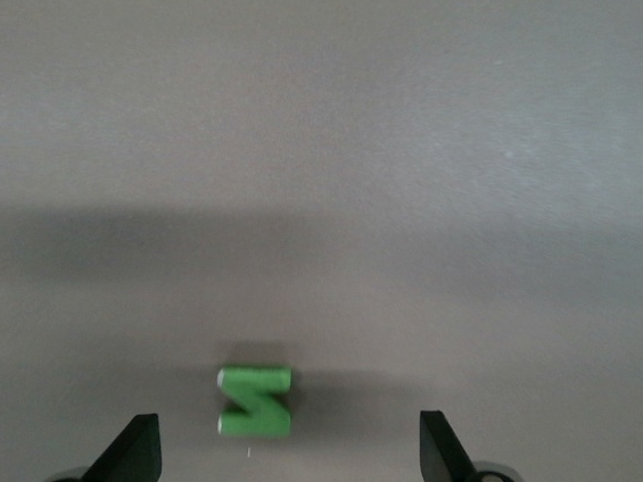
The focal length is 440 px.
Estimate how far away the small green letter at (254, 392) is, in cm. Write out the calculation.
True span ~ 3.1 cm
Edges: (253, 436), (255, 366)
Span in pixels = sqrt((255 - 253)**2 + (436 - 366)**2) = 70 px
Depth = focal length * true span / span in pixels = 440 * 3.1 / 70 = 19.5 cm
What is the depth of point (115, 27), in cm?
17.6
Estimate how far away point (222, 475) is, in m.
0.201
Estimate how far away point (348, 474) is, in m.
0.200
